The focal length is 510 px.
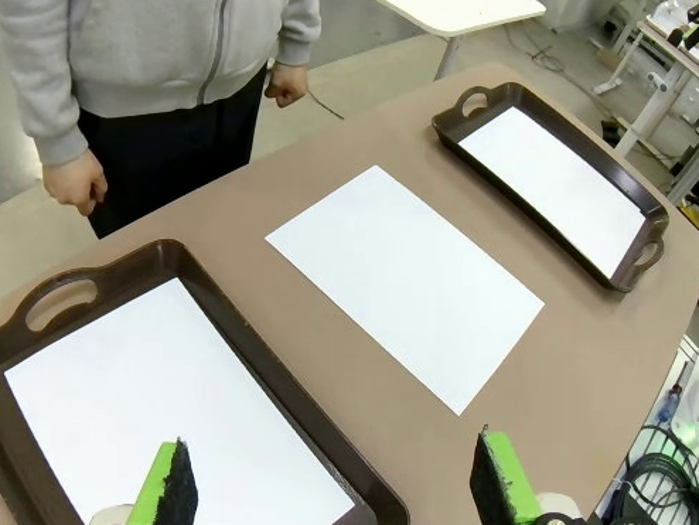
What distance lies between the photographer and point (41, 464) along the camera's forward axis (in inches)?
14.86

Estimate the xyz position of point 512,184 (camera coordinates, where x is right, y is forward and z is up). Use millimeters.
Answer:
(249, 745, 119)

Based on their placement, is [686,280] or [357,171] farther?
[686,280]

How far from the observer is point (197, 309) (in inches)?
19.98

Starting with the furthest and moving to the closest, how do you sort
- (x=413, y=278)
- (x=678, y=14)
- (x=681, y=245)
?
(x=678, y=14) > (x=681, y=245) > (x=413, y=278)

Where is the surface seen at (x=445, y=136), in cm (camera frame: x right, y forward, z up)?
(14.3, 73.7, 18.8)

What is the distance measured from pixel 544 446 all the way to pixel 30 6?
0.742 m

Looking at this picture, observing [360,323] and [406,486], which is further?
[360,323]

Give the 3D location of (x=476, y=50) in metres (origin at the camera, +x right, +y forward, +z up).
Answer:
(0.802, 2.954, 1.332)

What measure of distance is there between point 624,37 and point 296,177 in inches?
161.18

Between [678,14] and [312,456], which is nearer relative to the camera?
[312,456]

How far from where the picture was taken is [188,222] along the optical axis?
0.577 m

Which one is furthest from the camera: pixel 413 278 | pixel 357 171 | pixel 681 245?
pixel 681 245

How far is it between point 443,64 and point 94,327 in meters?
1.220

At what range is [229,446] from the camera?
43.6cm

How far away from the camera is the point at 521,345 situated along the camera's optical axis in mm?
583

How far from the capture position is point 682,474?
26.56 inches

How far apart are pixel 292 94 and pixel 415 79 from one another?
1931mm

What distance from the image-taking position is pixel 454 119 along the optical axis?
0.788 meters

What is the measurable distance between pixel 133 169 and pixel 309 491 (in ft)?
1.814

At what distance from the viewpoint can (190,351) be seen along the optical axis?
479mm

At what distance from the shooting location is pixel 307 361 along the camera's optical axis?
0.511m

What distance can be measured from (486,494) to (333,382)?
0.393m
